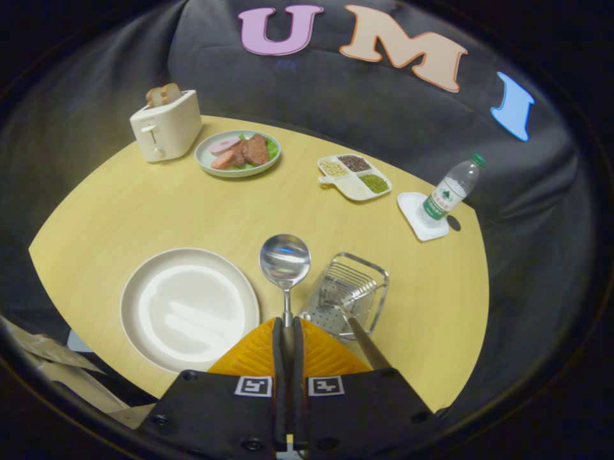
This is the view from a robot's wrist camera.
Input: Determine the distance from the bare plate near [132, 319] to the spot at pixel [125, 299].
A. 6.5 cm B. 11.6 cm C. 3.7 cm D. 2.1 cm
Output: C. 3.7 cm
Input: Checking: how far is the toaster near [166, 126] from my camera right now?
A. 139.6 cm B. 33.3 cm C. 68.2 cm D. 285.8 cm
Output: B. 33.3 cm
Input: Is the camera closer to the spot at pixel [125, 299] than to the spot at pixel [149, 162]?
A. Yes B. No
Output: A. Yes
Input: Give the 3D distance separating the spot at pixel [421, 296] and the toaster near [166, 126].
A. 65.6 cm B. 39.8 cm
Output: A. 65.6 cm
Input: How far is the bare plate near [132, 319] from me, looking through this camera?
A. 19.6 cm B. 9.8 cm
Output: A. 19.6 cm
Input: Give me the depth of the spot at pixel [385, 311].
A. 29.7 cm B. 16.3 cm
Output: A. 29.7 cm
